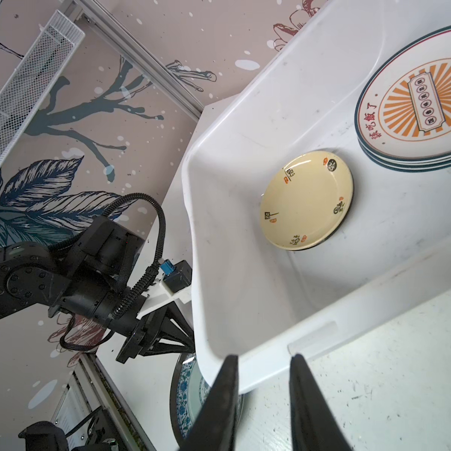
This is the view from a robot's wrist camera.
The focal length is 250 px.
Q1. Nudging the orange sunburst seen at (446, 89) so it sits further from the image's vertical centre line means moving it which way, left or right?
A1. right

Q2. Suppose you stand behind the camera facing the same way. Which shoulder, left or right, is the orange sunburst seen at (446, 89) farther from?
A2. left

